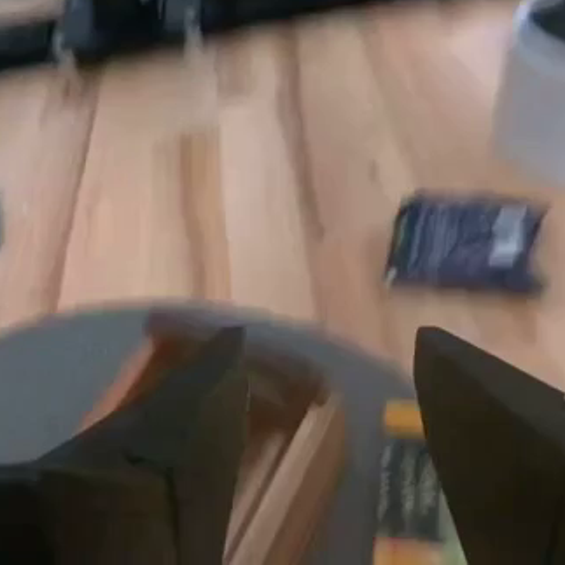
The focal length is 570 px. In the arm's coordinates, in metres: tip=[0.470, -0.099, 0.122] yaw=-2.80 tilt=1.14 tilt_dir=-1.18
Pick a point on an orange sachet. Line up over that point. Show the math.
Orange sachet: at (403, 462)
Going straight down, the gripper lands at: (359, 560)
Offset right in the image ≈ 0.020 m
Offset up in the image ≈ 0.033 m
Image right, in the arm's axes = (cos(yaw), sin(yaw)) = (cos(-2.80), sin(-2.80)) = (-0.942, -0.335)
Image up, in the arm's axes = (-sin(yaw), cos(yaw)) = (0.335, -0.942)
Move = offset right · image right + offset up · image up = 0.020 · (-0.942, -0.335) + 0.033 · (0.335, -0.942) = (-0.008, -0.038) m
New position = tip + move = (0.470, -0.099) + (-0.008, -0.038) = (0.462, -0.137) m
Distance to move = √((-0.008)² + (-0.038)²) = 0.039 m
Lined up before the move (within 0.02 m)? 0.039 ≥ 0.02, so no
